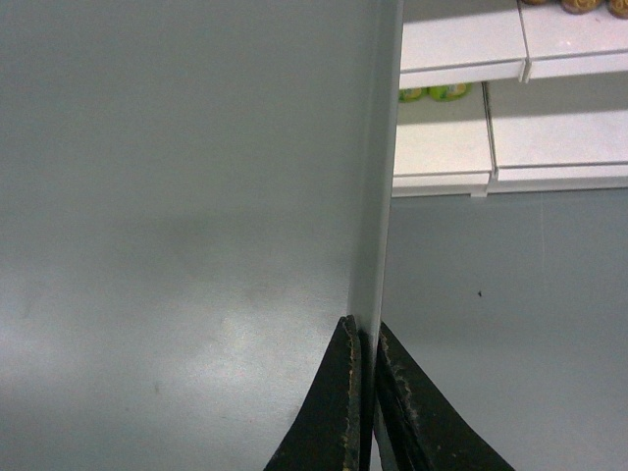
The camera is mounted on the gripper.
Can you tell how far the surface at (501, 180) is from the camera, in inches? 34.2
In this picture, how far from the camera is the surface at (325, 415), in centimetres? 6.6
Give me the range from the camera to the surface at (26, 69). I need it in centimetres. 15.6
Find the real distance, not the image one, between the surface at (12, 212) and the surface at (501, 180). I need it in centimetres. 90.2
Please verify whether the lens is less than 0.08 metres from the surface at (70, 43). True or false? False.
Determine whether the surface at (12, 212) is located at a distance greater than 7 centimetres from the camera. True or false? True.
